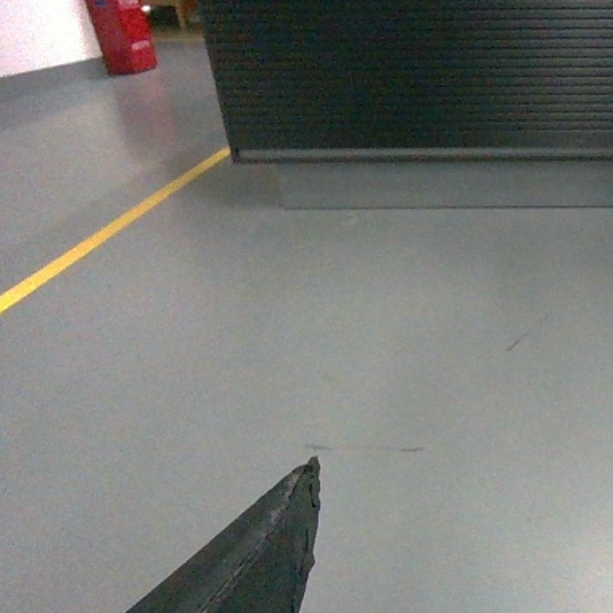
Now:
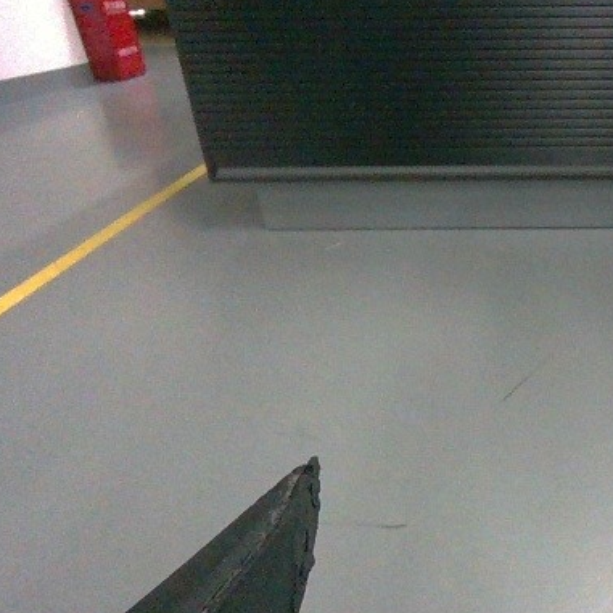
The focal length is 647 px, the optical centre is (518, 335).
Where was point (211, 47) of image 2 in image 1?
[236, 37]
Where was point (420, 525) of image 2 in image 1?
[435, 453]
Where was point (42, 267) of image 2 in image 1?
[76, 243]
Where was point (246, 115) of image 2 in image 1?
[268, 100]
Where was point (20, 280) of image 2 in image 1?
[56, 255]
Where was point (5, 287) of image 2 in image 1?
[44, 260]
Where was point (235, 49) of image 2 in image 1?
[259, 38]
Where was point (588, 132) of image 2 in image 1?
[584, 117]
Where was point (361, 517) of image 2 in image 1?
[382, 447]
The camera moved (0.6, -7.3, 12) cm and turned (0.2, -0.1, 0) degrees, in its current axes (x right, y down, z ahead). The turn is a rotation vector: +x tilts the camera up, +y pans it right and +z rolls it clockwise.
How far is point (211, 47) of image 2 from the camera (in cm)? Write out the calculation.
Same point in image 1: (236, 37)
Lens distortion: small
With the camera's turn undone = (236, 37) rotated by (-0.2, 0.1, 0) degrees = (238, 40)
Parallax in x = 238 - 211 = 27 px
Pixels from centre = 238 - 518 = -280 px
Depth = (focal length * move right - pixels from centre * move ahead) / parallax = (647 * 0.6 - (-280) * 12) / 27 = (388.2 - (-3360)) / 27 = 3748.2 / 27 = 138.8 cm
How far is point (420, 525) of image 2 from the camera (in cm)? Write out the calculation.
Same point in image 1: (435, 453)
Lens distortion: small
With the camera's turn undone = (435, 453) rotated by (-0.2, 0.1, 0) degrees = (436, 455)
Parallax in y = 455 - 525 = -70 px
Pixels from centre = 455 - 335 = 120 px
Depth = (focal length * move down - pixels from centre * move ahead) / parallax = (647 * (-7.3) - 120 * 12) / (-70) = (-4723.1 - 1440) / (-70) = -6163.1 / (-70) = 88.0 cm
